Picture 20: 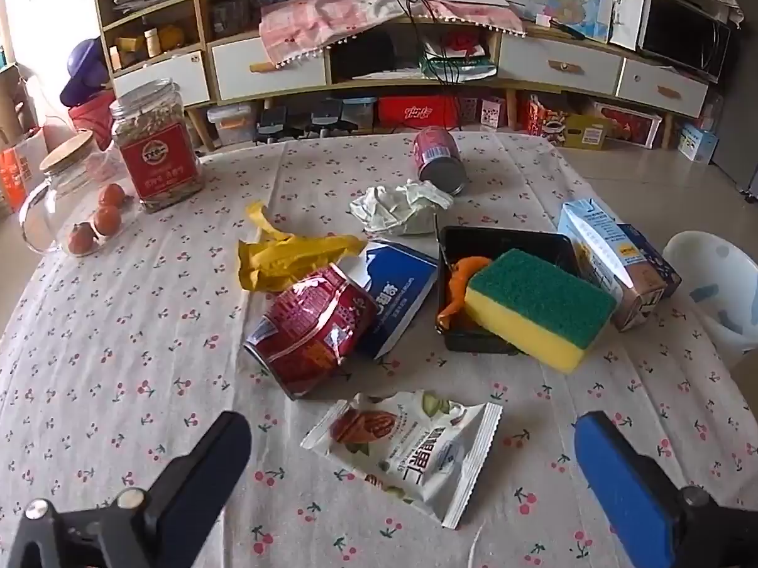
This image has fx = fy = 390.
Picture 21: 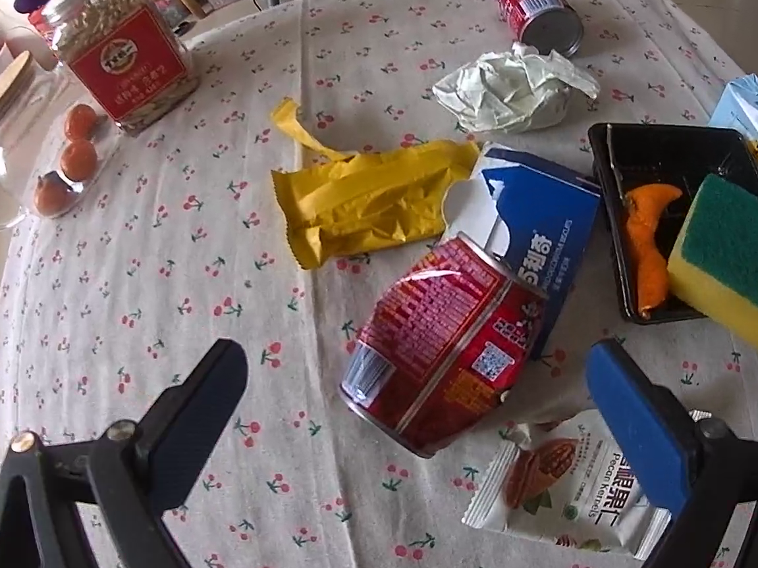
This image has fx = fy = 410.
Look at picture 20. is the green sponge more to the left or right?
right
